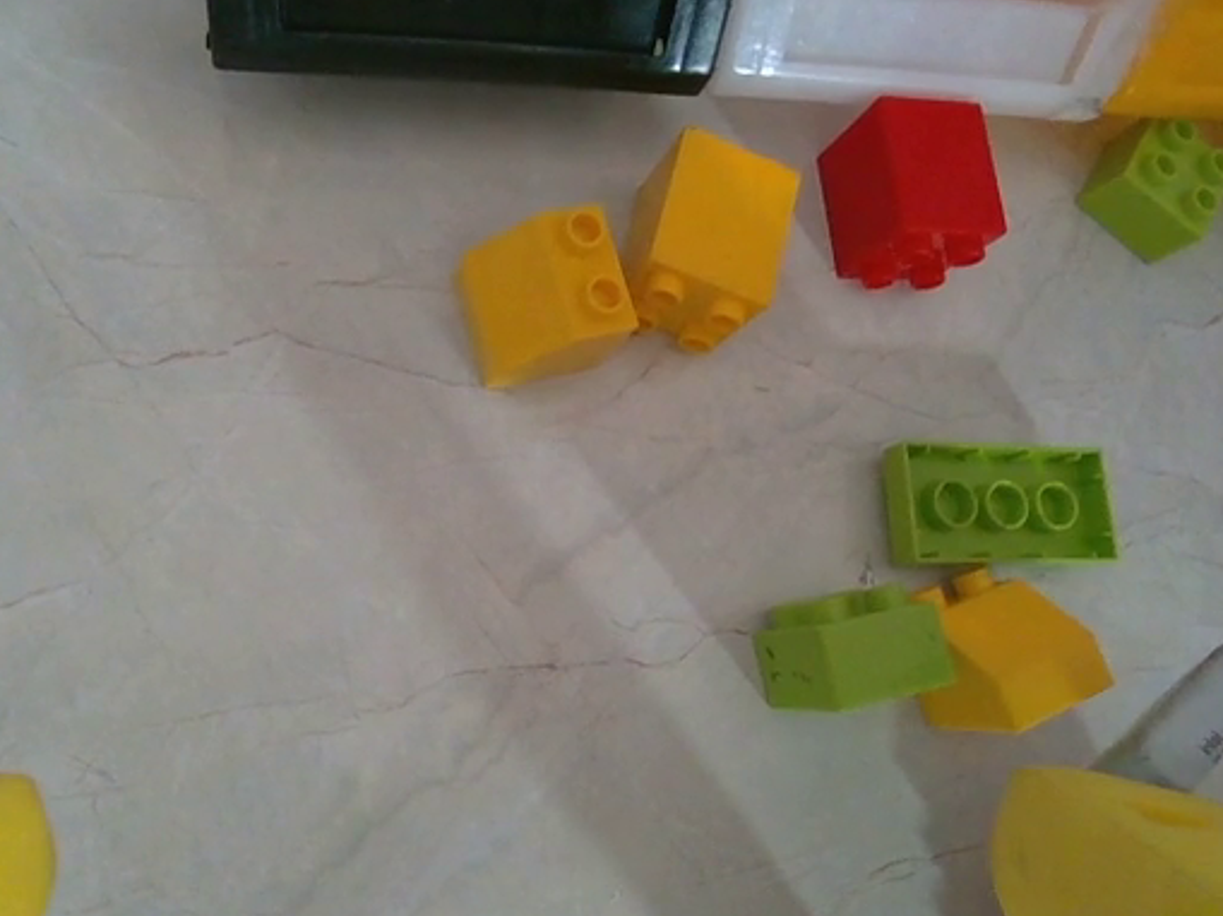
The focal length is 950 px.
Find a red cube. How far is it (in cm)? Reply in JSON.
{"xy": [907, 179], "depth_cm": 24.1}
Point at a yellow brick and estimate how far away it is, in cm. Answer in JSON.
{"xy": [714, 203], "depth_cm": 22.4}
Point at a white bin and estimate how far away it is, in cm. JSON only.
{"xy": [1036, 30], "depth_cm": 24.9}
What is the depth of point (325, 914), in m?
0.199
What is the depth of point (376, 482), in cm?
22.3
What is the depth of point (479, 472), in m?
0.229
